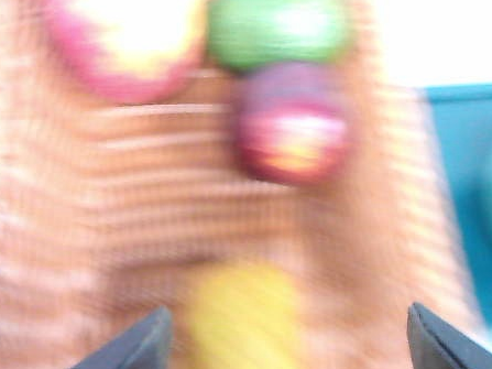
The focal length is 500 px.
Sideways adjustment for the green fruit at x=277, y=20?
left 0.3 in
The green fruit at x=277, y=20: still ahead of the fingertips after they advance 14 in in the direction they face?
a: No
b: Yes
a: No
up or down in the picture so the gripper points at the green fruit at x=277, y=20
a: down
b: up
b: up
